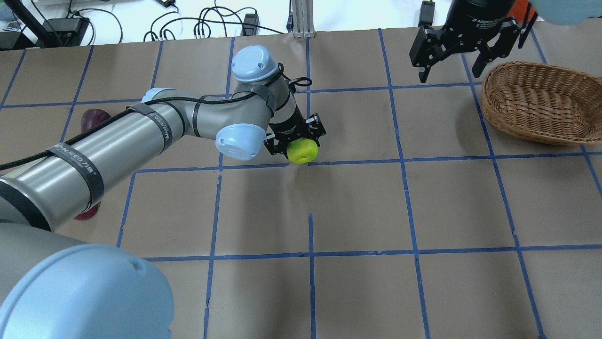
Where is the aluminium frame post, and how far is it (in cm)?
(303, 10), 96.7 cm
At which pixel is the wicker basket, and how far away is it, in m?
(547, 104), 0.899 m
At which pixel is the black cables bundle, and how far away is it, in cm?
(201, 23), 118.5 cm
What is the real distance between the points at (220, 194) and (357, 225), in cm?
36.1
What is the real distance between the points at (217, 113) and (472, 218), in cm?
64.7
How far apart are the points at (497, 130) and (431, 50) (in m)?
0.489
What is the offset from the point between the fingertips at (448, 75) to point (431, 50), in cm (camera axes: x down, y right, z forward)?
-2.7, -4.6, -4.4
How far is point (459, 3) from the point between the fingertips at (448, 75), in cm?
16.0
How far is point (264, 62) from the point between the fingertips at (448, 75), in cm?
31.8
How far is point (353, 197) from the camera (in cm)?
83.8
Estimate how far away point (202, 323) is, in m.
0.737
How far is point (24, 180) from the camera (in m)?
0.328
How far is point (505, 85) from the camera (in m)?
0.932
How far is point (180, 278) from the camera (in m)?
0.777
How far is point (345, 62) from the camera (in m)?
1.022
